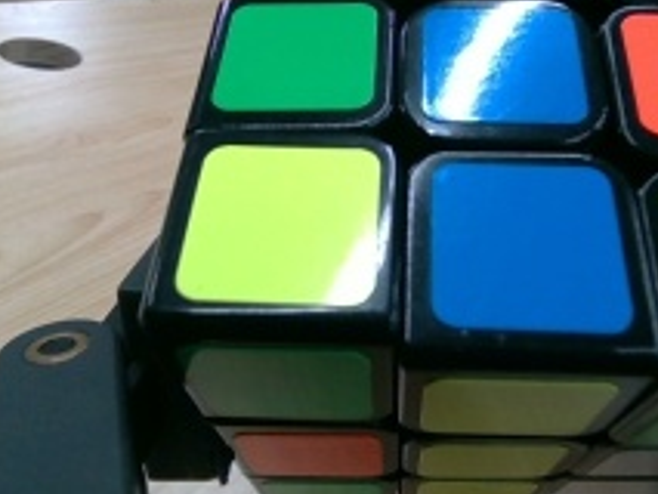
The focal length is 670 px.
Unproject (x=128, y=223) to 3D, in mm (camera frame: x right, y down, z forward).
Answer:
(-91, -11, 317)

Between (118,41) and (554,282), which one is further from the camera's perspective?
(118,41)

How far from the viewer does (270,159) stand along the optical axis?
70mm

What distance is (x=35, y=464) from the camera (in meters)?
0.063

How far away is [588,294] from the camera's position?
0.061m

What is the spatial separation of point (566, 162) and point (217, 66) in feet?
0.133

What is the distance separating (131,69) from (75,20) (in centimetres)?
8.6

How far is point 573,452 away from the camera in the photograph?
0.084 metres

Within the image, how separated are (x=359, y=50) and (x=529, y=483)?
6.8cm

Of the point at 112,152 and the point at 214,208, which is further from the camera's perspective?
the point at 112,152

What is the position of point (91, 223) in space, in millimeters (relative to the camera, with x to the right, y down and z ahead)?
(-106, -11, 311)

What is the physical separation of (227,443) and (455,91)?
2.11 inches

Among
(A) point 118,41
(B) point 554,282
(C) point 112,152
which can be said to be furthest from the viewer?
(A) point 118,41

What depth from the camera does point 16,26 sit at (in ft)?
1.526

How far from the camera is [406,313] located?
2.45 inches

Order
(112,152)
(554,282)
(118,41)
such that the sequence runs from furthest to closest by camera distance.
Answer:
(118,41) > (112,152) > (554,282)

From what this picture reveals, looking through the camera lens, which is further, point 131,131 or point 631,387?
point 131,131

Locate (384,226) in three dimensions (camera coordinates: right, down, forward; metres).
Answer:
(0.006, -0.002, 0.065)

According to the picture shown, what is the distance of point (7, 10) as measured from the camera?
484 millimetres

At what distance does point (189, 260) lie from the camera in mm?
65

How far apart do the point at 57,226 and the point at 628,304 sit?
0.284 meters

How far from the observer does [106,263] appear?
29.1 centimetres

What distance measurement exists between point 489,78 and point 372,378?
3.5cm
